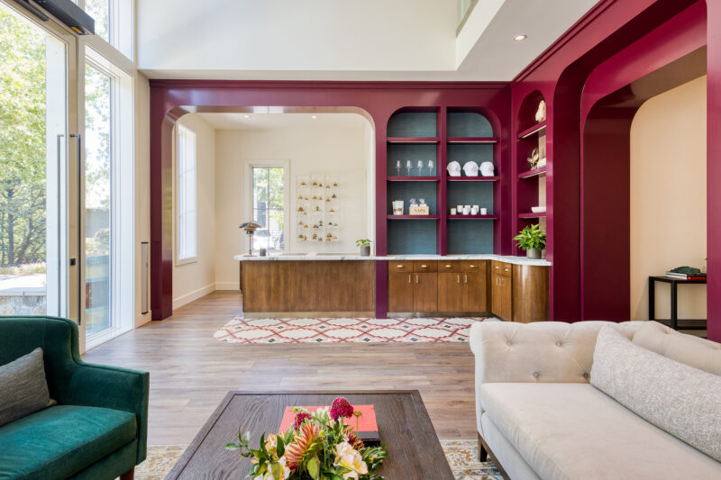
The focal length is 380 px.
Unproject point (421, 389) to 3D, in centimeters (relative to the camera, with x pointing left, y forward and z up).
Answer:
(-45, 282, -110)

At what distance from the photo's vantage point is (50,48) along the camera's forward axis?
3264 millimetres

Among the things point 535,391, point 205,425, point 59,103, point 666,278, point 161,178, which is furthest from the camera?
point 161,178

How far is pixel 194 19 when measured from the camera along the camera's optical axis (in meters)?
4.71

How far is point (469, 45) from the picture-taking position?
13.8ft

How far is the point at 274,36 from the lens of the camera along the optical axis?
4.71m

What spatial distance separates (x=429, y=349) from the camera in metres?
3.78

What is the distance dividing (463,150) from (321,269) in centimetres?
265

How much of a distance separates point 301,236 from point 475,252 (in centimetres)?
376

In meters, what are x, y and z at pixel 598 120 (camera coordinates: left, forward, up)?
(-2.48, 3.96, 1.24)

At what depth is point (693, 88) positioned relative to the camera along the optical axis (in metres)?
4.13

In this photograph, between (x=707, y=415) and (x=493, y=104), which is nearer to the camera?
(x=707, y=415)

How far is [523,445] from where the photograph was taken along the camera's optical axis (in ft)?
4.63

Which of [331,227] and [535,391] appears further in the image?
[331,227]

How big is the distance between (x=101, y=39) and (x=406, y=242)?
4.31m

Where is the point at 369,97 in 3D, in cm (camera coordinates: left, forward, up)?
(-13, 519, 194)

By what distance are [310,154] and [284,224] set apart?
1566 mm

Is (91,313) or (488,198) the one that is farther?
(488,198)

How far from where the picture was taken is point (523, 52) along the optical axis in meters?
4.18

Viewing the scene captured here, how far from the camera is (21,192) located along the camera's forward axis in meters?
2.96

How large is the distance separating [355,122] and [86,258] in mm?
5166

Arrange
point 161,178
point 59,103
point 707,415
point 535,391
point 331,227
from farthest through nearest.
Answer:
1. point 331,227
2. point 161,178
3. point 59,103
4. point 535,391
5. point 707,415

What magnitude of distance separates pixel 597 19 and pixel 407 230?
10.4ft
